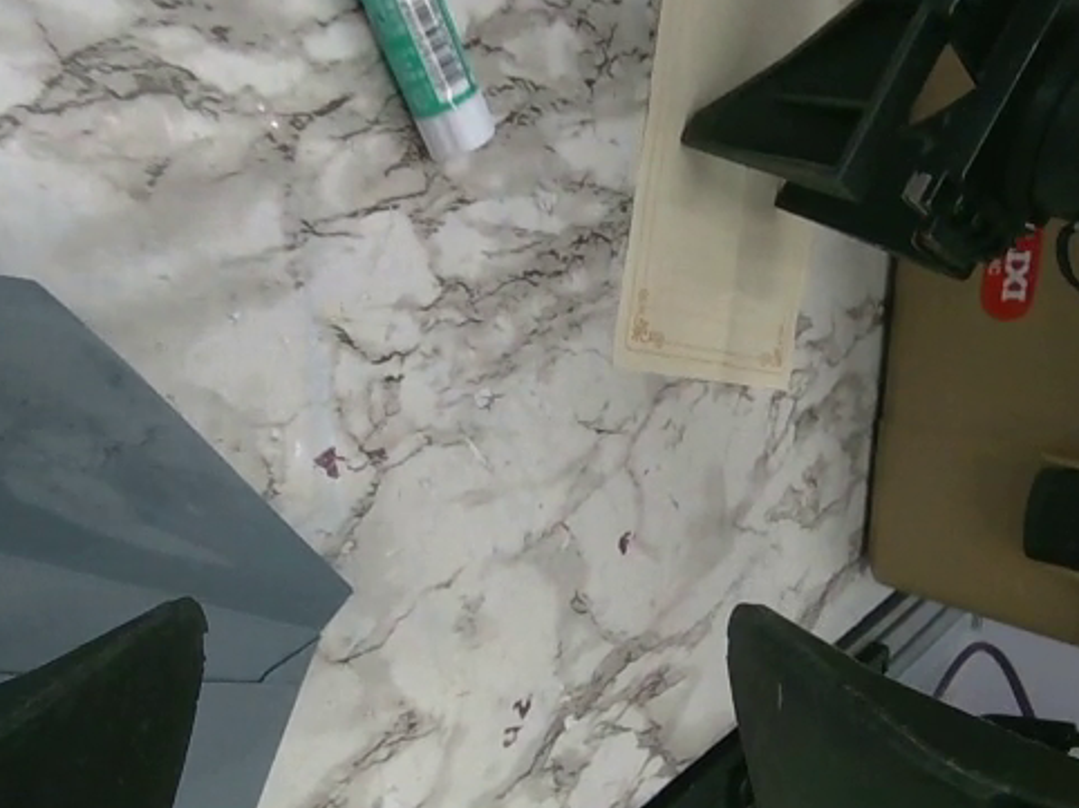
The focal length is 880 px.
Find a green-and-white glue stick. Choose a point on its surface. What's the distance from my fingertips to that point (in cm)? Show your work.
Where the fingertips would meet: at (464, 623), depth ≈ 14.9 cm
Green-and-white glue stick: at (419, 41), depth ≈ 22.2 cm
Forward = object depth - fingertip depth = 22.2 - 14.9 = 7.3 cm
Right of the fingertips ≈ -1.5 cm
Down from the fingertips ≈ -13.9 cm
Total distance = sqrt(forward^2 + right^2 + down^2) = sqrt(7.3^2 + (-1.5)^2 + (-13.9)^2) = 15.8 cm
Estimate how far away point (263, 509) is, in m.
0.219
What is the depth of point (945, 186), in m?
0.277
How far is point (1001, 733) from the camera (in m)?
0.091
